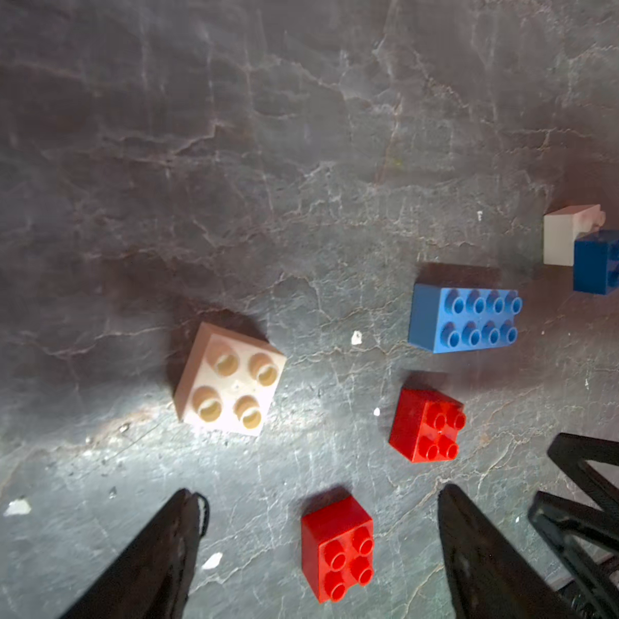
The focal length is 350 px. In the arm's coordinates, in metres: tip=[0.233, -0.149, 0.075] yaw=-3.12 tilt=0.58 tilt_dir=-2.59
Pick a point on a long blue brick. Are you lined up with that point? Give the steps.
Long blue brick: pixel (460, 319)
Where the gripper would land: (261, 430)
Offset right in the picture ≈ 0.111 m
Offset up in the picture ≈ 0.028 m
Picture right, in the arm's axes = (cos(yaw), sin(yaw)) = (cos(-3.12), sin(-3.12)) = (-1.000, -0.022)
Picture up, in the arm's axes = (-sin(yaw), cos(yaw)) = (0.022, -1.000)
Move = offset right × picture right + offset up × picture up = 0.111 × (-1.000, -0.022) + 0.028 × (0.022, -1.000) = (-0.110, -0.030) m
Target = tip + move = (0.233, -0.149) + (-0.110, -0.030) = (0.123, -0.179) m
Length of the move = √((-0.110)² + (-0.030)²) = 0.114 m
Lined up (within 0.02 m)? 0.114 ≥ 0.02, so no
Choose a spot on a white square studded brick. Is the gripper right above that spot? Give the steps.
White square studded brick: pixel (226, 390)
Where the gripper would land: (261, 430)
Offset right in the picture ≈ -0.013 m
Offset up in the picture ≈ 0.016 m
Picture right, in the arm's axes = (cos(yaw), sin(yaw)) = (cos(-3.12), sin(-3.12)) = (-1.000, -0.022)
Picture up, in the arm's axes = (-sin(yaw), cos(yaw)) = (0.022, -1.000)
Move = offset right × picture right + offset up × picture up = -0.013 × (-1.000, -0.022) + 0.016 × (0.022, -1.000) = (0.013, -0.016) m
Target = tip + move = (0.233, -0.149) + (0.013, -0.016) = (0.246, -0.165) m
Length of the move = √(0.013² + (-0.016)²) = 0.021 m
Lined up (within 0.02 m)? 0.021 ≥ 0.02, so no
